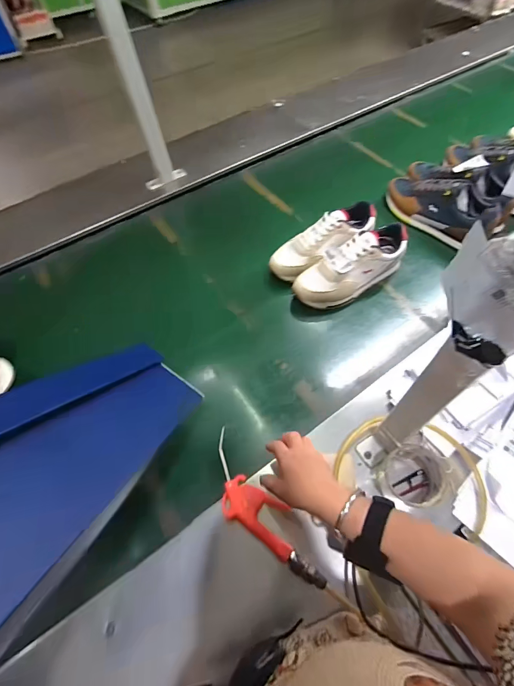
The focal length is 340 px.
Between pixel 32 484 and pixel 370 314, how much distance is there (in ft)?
2.095

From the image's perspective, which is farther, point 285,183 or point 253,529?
point 285,183

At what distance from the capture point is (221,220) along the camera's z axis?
91.2cm

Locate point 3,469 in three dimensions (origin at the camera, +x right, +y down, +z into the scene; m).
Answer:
(-0.200, 0.099, 0.286)

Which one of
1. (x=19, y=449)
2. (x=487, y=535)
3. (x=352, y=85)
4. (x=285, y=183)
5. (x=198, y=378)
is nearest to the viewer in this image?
(x=19, y=449)

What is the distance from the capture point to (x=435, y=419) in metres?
0.579

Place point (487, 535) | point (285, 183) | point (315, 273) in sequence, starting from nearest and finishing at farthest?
point (487, 535) < point (315, 273) < point (285, 183)

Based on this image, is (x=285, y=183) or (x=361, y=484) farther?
(x=285, y=183)

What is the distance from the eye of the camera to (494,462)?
1.789 feet

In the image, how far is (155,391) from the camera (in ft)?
1.455

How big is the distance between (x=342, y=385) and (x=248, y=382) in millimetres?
181

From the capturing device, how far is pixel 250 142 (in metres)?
1.060

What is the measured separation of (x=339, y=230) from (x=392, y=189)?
28.2 centimetres

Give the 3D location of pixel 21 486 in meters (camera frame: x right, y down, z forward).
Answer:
(-0.193, 0.117, 0.298)

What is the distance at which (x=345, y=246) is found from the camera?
0.709 meters

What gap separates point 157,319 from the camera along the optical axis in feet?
2.344

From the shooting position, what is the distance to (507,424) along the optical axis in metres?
0.571

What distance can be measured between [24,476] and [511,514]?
2.046 ft

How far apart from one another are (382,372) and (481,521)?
0.276m

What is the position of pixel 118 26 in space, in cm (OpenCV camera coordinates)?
(-27.9, -64.0, 66.2)

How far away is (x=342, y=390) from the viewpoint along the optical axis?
0.652m

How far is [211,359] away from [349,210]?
18.29 inches

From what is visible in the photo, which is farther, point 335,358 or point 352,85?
point 352,85
